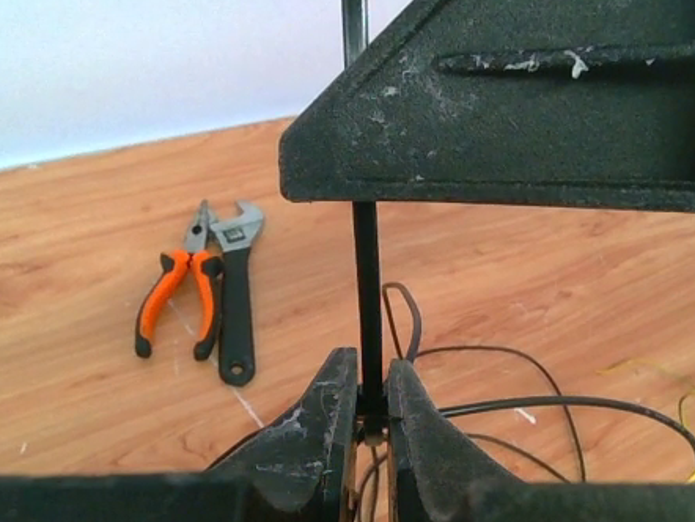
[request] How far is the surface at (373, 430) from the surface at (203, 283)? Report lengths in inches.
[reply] The distance is about 13.7 in.
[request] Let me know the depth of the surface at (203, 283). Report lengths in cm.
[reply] Roughly 45.8 cm.
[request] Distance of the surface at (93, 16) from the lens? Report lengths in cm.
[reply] It's 54.1 cm away.
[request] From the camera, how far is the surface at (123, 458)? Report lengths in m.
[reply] I'd estimate 0.372 m.
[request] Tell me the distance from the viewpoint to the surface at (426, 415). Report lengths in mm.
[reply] 102 mm, roughly.
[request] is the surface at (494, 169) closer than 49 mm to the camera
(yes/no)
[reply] No.
